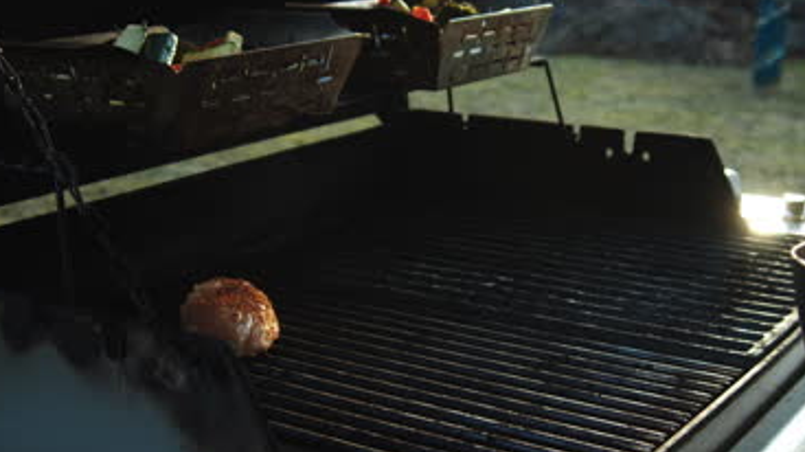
distance from the black grill grate bar at x=573, y=321 to the grill grate at x=520, y=347 is roughly 0.3ft
